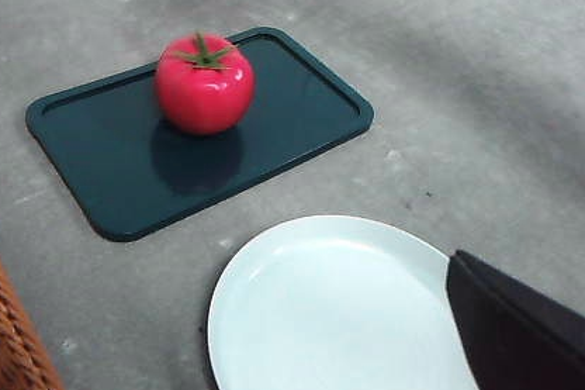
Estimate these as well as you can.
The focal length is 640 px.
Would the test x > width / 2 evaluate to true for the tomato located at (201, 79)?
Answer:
no
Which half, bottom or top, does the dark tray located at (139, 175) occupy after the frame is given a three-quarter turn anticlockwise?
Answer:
top
